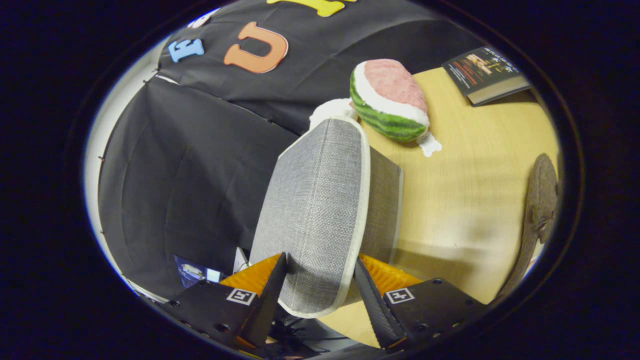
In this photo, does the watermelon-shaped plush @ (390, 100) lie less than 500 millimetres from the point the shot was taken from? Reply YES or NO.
YES

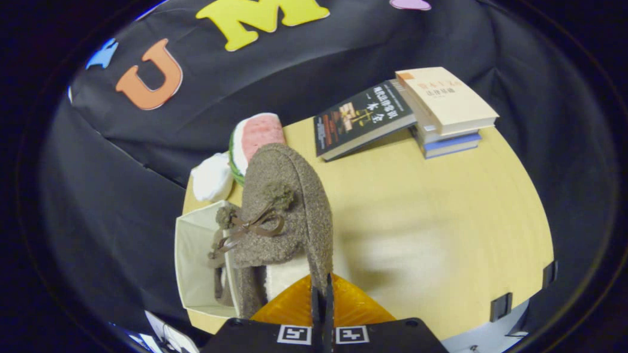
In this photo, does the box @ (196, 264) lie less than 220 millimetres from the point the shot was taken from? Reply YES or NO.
NO

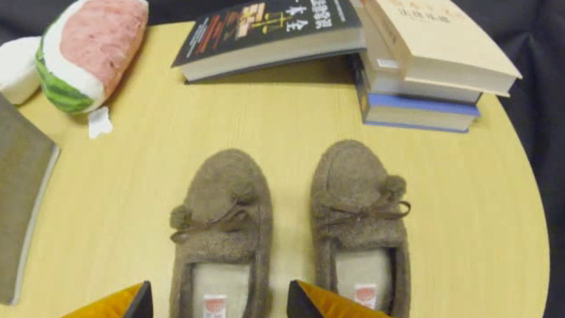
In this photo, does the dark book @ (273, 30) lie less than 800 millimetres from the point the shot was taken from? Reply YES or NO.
YES

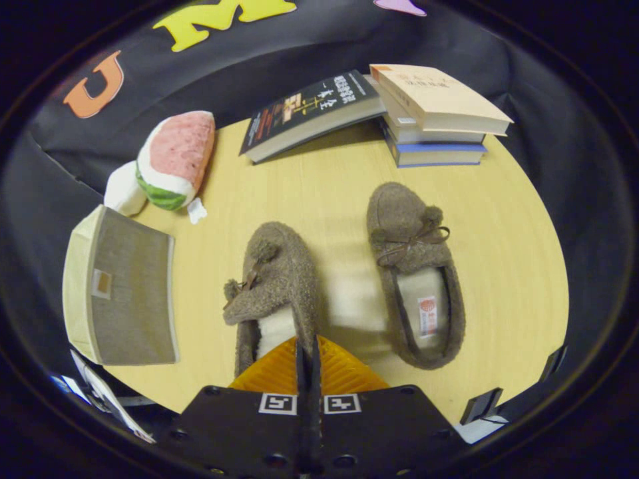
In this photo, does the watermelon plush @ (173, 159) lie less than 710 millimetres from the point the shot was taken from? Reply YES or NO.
YES

